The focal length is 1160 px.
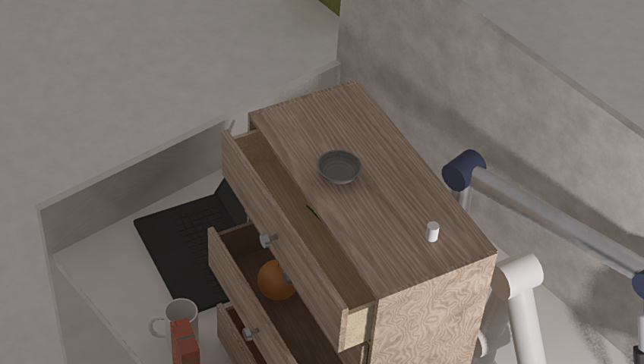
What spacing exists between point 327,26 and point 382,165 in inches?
111.44

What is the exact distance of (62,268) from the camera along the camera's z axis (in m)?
2.697

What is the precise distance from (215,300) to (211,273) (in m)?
0.081

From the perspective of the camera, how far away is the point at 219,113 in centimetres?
442.6

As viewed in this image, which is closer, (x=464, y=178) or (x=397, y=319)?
(x=397, y=319)

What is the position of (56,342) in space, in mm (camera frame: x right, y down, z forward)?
(-833, 504, 3644)

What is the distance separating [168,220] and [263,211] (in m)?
0.785

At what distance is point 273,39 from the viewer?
475.8 cm

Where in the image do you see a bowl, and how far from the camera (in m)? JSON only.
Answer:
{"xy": [339, 166], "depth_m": 2.063}

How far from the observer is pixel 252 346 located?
2.550 m

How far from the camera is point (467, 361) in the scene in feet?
7.068

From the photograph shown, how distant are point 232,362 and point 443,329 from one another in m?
0.647

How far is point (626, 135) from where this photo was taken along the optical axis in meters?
2.296

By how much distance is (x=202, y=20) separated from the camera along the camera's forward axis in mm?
4821

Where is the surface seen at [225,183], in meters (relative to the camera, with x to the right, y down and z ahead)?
(-0.237, 0.003, 2.840)

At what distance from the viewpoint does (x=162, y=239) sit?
2.755 metres

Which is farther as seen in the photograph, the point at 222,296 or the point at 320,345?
the point at 222,296

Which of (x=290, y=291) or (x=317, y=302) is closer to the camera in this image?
(x=317, y=302)
